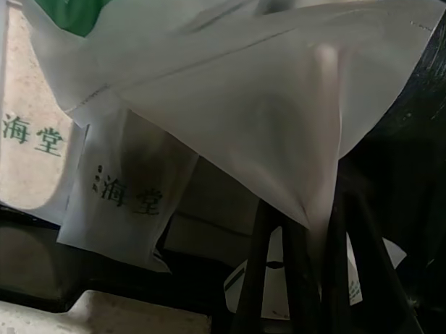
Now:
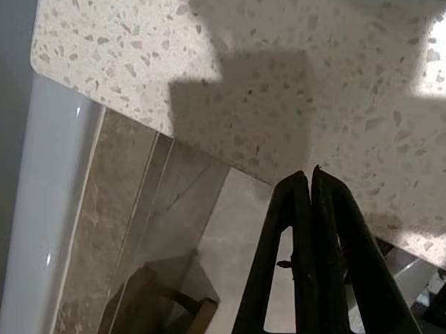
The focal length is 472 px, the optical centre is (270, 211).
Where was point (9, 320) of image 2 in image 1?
out of view
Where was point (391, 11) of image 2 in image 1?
[69, 318]
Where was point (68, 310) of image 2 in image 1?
out of view
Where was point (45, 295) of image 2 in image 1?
out of view
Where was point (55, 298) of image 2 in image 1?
out of view
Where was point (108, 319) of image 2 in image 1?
out of view
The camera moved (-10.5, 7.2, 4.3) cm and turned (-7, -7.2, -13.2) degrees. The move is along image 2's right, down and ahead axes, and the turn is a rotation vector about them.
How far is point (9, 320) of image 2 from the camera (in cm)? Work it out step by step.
Same point in image 1: out of view, so can't triangulate
Estimated depth ~ 68.0 cm
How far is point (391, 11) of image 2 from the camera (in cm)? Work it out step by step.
Same point in image 1: (69, 318)
Lens distortion: small
Corrected for the turn = (69, 318) rotated by (7, 7.2, 13.2) degrees = (126, 217)
Parallax in x = 126 - 391 = -265 px
Pixels from centre = 126 - 270 = -144 px
Depth = (focal length * move right - pixels from centre * move ahead) / parallax = (472 * (-10.5) - (-144) * 4.3) / (-265) = (-4956 - (-619.2)) / (-265) = -4336.8 / (-265) = 16.4 cm
